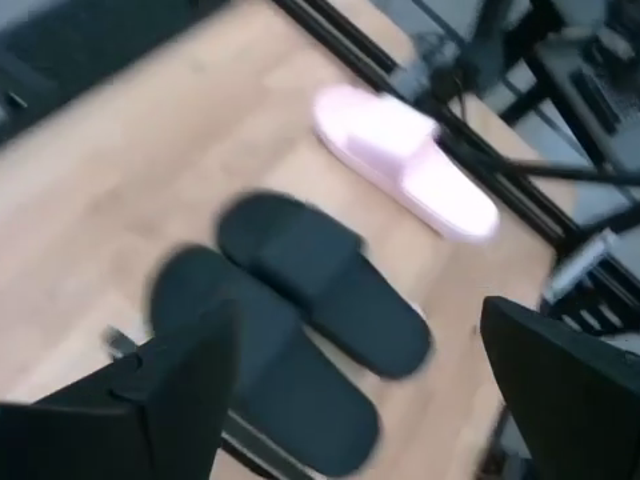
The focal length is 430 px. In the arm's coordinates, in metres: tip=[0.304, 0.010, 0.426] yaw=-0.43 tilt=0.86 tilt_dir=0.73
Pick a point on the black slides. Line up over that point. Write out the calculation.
Black slides: at (294, 322)
Spot straight below the gripper: (176, 408)
Gap right in the image ≈ 0.063 m
Gap up in the image ≈ 0.059 m
Image right, in the arm's axes = (cos(yaw), sin(yaw)) = (cos(-0.43), sin(-0.43)) = (0.909, -0.417)
Image up, in the arm's axes = (-sin(yaw), cos(yaw)) = (0.417, 0.909)
Move = gap right × image right + gap up × image up = 0.063 × (0.909, -0.417) + 0.059 × (0.417, 0.909) = (0.082, 0.027) m
New position = tip + move = (0.304, 0.010) + (0.082, 0.027) = (0.386, 0.037) m
Length of the move = √(0.082² + 0.027²) = 0.086 m
Already lined up (within 0.02 m)? 0.086 ≥ 0.02, so no
